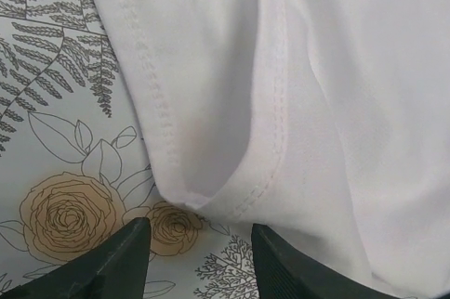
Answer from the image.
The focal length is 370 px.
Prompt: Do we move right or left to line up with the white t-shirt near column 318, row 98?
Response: right

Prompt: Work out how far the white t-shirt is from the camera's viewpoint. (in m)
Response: 0.145

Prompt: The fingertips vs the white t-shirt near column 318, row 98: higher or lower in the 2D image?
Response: lower

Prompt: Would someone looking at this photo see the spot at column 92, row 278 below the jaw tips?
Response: yes

